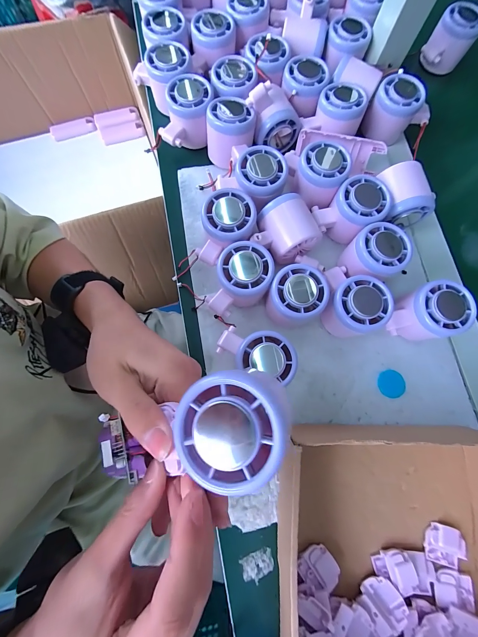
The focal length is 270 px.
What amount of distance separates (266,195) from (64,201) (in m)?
0.706

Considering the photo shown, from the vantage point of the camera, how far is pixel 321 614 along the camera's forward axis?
0.777ft

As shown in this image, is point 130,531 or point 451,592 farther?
point 451,592

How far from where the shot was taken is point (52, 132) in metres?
0.665

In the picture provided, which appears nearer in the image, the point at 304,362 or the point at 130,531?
the point at 130,531

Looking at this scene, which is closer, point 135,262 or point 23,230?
point 23,230

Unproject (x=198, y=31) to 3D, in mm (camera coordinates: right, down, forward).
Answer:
(-50, -354, 334)

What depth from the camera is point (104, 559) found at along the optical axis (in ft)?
0.478

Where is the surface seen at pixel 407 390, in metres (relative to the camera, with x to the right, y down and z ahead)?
(0.181, 0.078, 0.291)

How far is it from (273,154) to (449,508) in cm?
39.7

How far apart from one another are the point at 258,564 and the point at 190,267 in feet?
1.013

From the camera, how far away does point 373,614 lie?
240 millimetres

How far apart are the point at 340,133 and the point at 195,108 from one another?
0.170 meters

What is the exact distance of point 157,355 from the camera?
0.180 metres

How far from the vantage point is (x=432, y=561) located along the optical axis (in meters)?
0.258

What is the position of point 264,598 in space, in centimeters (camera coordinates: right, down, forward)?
(2.4, 26.4, 25.5)

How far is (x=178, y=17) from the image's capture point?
1.107 ft

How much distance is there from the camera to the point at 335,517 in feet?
0.870

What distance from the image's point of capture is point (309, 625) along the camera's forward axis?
0.756 feet

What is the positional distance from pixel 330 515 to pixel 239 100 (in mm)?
453

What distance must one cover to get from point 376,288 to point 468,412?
0.170 metres

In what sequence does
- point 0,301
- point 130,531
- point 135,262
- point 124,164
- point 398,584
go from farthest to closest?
point 124,164
point 135,262
point 398,584
point 0,301
point 130,531

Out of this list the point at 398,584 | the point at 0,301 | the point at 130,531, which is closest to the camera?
the point at 130,531
